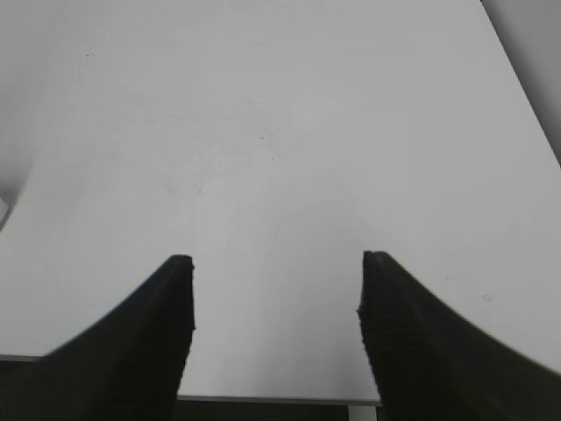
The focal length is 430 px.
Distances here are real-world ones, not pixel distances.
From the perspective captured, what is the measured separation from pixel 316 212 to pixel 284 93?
0.582 feet

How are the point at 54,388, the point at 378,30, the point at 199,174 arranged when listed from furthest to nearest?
the point at 378,30 → the point at 199,174 → the point at 54,388

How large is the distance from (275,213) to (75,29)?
0.406 metres

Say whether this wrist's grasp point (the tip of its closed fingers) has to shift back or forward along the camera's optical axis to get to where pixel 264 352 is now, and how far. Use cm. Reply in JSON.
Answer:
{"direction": "forward", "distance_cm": 21.9}

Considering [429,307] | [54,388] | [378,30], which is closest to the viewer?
[54,388]

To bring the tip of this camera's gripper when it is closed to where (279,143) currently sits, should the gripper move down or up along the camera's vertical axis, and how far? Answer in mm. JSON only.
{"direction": "up", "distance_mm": 82}

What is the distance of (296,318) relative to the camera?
35.6 centimetres

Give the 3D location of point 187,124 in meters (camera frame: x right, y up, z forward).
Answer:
(-0.108, 0.080, 0.489)

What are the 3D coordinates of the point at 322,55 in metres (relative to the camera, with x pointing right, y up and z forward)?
(0.052, 0.183, 0.567)

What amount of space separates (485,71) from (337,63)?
188mm

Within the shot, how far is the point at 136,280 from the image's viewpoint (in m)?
0.374

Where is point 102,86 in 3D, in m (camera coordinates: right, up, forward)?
(-0.217, 0.131, 0.524)

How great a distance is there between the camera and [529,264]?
0.390 meters

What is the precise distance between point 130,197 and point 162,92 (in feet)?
0.514

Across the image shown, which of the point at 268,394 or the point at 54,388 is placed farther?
the point at 268,394

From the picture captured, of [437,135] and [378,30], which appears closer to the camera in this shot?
[437,135]

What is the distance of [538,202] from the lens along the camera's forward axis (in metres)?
0.431

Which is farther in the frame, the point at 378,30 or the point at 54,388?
the point at 378,30

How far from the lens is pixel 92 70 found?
54.2 centimetres

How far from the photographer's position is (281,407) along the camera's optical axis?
32.7cm

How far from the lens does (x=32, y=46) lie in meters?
0.568

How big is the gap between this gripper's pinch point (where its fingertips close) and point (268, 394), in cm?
23.6

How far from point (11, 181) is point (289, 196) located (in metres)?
0.280

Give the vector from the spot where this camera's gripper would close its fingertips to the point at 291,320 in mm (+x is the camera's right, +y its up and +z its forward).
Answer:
(9, -79, 235)

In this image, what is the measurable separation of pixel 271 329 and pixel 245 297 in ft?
0.114

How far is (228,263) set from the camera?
0.385 metres

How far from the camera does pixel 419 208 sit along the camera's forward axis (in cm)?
42.5
